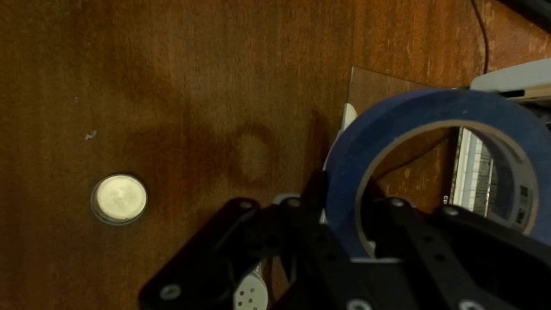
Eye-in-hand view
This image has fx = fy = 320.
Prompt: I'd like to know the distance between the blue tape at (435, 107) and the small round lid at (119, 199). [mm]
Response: 258

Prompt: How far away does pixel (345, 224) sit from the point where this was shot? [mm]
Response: 105

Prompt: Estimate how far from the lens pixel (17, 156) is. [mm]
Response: 253

